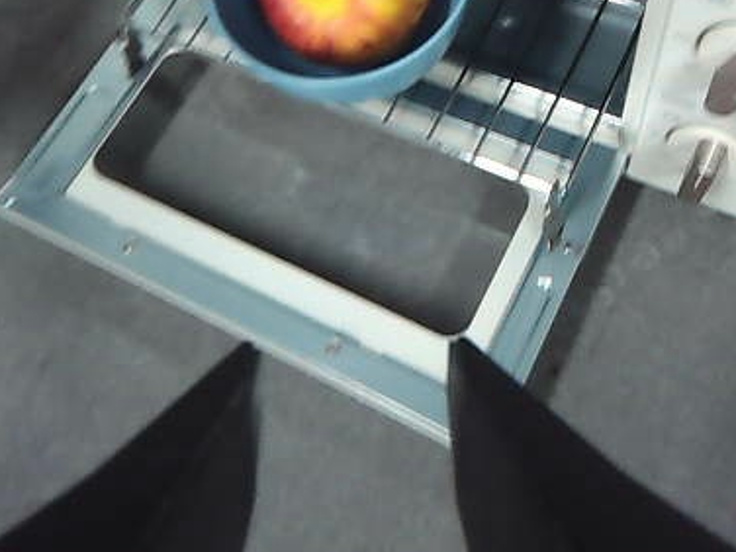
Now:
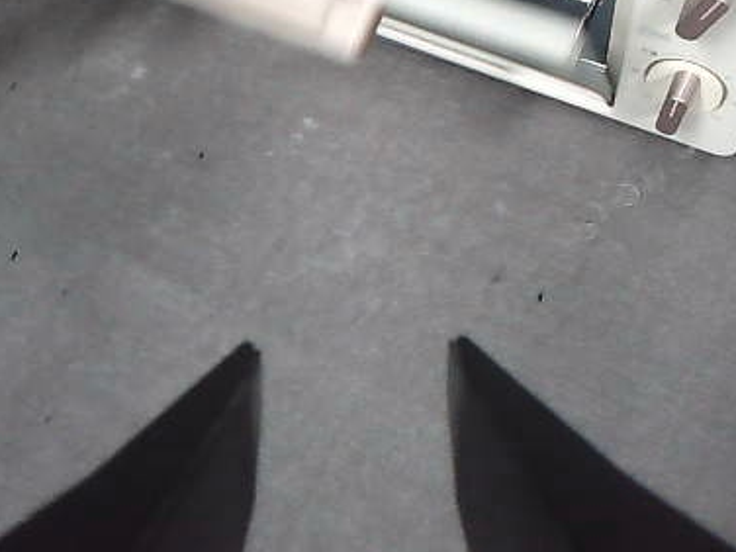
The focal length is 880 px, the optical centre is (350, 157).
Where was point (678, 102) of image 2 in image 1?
[704, 174]
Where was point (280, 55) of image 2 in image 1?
[271, 100]
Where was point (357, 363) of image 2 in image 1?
[357, 445]
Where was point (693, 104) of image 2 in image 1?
[720, 173]
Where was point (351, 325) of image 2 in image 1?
[350, 403]
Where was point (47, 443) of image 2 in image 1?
hidden
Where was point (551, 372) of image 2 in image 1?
hidden
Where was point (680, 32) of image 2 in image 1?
[709, 106]
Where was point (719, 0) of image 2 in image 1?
out of view
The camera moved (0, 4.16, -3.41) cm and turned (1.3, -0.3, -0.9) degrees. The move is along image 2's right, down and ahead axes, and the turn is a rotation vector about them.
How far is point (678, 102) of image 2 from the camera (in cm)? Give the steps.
In image 1: (704, 174)
Lens distortion: small
Without the rotation = (704, 174) rotated by (-1.3, 0.3, 0.9) degrees = (709, 200)
Shift in y = 200 - 102 = 98 px
Pixels from centre = 200 - 157 = 43 px
Depth = (focal length * move down - pixels from centre * move ahead) / shift = (880 * 4.16 - 43 * (-3.41)) / 98 = (3660.8 - (-146.63)) / 98 = 3807.43 / 98 = 38.9 cm
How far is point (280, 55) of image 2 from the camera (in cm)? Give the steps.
In image 1: (271, 100)
Lens distortion: small
Without the rotation = (271, 100) rotated by (-1.3, 0.3, 0.9) degrees = (276, 119)
Shift in y = 119 - 55 = 64 px
Pixels from centre = 119 - 157 = -38 px
Depth = (focal length * move down - pixels from centre * move ahead) / shift = (880 * 4.16 - (-38) * (-3.41)) / 64 = (3660.8 - 129.58) / 64 = 3531.22 / 64 = 55.2 cm
